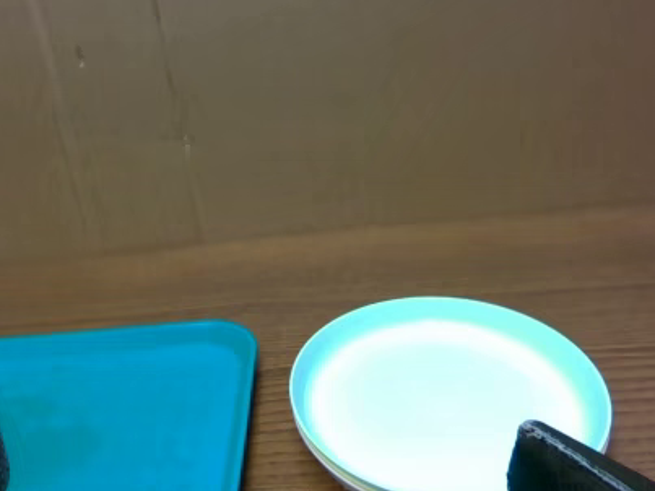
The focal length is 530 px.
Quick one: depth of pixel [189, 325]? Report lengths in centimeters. Its depth is about 43.5 centimeters.
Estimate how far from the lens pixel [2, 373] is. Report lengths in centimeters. Estimated at 41.7 centimeters.
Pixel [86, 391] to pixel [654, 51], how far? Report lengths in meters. Best guess: 0.599 meters.
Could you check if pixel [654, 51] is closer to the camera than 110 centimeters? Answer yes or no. yes
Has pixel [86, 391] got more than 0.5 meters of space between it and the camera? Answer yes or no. no
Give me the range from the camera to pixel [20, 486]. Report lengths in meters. Approximately 0.308 meters.
